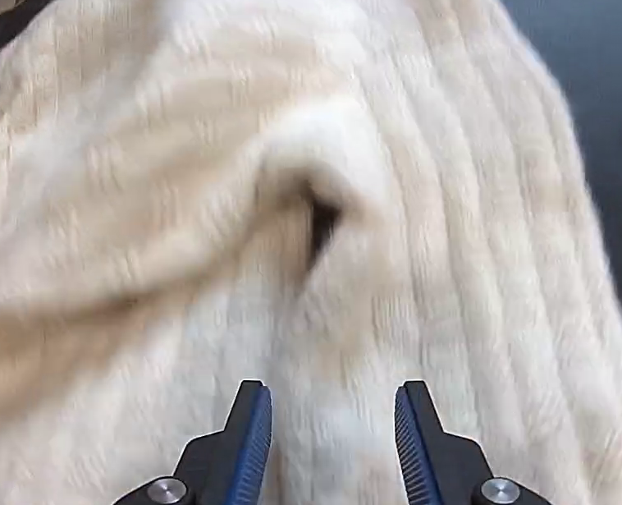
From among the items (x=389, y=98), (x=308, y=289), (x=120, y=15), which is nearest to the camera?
(x=308, y=289)

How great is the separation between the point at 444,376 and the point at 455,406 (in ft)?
0.033

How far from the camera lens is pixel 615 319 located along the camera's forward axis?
0.469 ft

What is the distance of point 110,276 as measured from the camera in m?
0.170

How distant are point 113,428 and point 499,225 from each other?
150 millimetres

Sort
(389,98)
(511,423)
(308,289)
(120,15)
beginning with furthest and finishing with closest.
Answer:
(120,15), (389,98), (308,289), (511,423)

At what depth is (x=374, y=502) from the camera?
0.427 ft

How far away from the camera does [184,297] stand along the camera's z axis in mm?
177

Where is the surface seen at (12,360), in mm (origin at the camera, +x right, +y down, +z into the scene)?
(-122, 44, 177)

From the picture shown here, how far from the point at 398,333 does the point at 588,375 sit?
0.203 ft

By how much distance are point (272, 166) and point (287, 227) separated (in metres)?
0.022

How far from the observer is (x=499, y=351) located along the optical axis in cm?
14.4

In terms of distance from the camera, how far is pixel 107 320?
177 millimetres

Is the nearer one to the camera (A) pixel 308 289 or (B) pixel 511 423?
(B) pixel 511 423

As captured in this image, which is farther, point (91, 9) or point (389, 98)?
point (91, 9)

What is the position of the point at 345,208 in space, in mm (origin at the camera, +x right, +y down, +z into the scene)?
(11, -14, 167)

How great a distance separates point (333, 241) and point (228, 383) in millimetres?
58

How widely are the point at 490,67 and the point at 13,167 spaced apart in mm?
274

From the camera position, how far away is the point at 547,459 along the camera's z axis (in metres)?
0.125

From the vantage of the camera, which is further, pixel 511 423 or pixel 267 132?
pixel 267 132

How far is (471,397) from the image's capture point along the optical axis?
141 millimetres

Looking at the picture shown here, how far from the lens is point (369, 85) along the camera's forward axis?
7.60 inches

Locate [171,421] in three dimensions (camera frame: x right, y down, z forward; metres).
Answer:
(-0.047, 0.056, 0.157)
